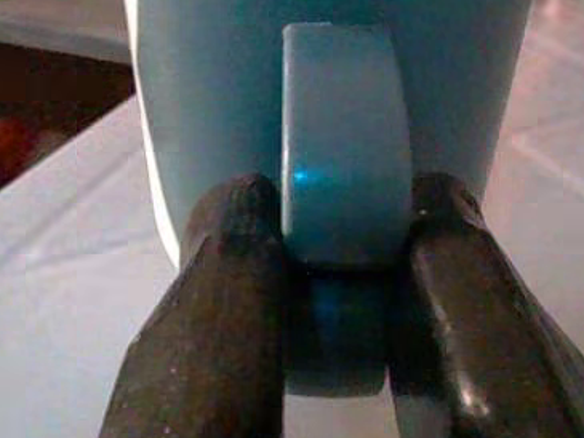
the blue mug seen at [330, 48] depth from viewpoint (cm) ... 8.7
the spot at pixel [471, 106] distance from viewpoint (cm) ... 11.2
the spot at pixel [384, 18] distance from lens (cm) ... 9.1
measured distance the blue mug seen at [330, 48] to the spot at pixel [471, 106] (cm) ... 3.6
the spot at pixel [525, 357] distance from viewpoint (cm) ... 6.2
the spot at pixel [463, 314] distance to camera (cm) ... 6.5
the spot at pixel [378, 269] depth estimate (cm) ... 7.9
